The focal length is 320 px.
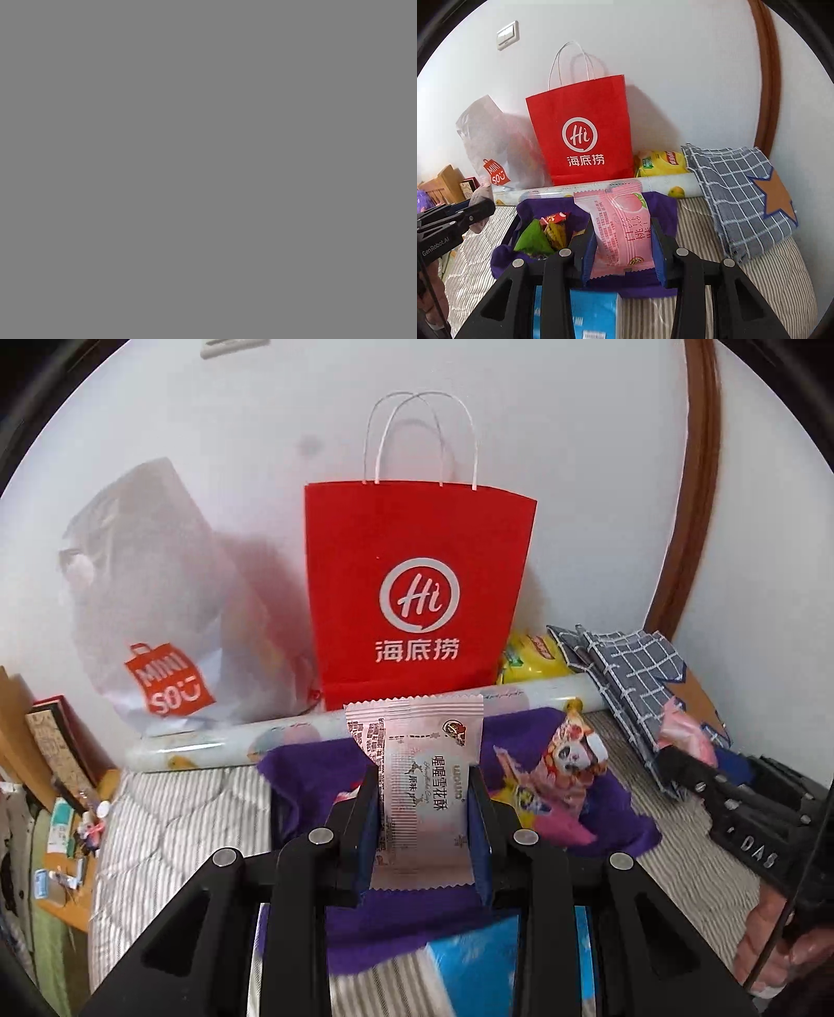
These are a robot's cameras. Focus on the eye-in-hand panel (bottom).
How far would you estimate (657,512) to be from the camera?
42.3cm

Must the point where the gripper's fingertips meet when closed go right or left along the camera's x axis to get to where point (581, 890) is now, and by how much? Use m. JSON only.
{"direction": "right", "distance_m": 0.039}

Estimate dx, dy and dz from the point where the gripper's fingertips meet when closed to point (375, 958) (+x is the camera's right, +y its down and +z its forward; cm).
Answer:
(-3.3, 14.5, 3.3)

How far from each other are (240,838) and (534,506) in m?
0.44

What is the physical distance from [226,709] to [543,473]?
19.96 inches

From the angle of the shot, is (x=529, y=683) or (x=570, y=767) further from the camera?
(x=529, y=683)

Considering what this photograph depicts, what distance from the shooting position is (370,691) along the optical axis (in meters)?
0.38

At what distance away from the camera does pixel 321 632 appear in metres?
0.32

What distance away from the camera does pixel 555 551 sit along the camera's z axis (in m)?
0.45

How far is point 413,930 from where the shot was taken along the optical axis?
0.656ft

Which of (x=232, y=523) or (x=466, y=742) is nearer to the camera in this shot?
(x=466, y=742)

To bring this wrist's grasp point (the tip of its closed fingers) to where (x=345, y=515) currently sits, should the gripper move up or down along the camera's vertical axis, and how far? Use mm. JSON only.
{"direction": "up", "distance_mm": 194}

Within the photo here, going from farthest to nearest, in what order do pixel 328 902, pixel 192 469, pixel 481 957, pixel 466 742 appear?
pixel 192 469
pixel 481 957
pixel 466 742
pixel 328 902

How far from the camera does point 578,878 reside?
63 mm

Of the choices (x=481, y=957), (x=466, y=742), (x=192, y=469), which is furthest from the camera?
(x=192, y=469)

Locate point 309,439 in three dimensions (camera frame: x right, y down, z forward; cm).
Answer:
(-13.0, -29.3, 26.5)

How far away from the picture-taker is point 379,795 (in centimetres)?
11.2

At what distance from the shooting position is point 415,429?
0.29 metres

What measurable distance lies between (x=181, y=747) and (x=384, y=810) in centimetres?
29.9

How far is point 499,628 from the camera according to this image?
36.5 centimetres

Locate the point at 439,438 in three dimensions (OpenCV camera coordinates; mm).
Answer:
(20, -313, 302)

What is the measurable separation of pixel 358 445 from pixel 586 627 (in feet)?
1.65

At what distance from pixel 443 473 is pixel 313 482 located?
6.29 inches

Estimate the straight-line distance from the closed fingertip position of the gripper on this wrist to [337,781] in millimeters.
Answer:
205

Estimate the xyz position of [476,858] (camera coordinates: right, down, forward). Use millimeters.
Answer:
(15, 47, 83)

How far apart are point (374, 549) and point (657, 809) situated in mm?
434

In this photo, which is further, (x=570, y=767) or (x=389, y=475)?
(x=389, y=475)
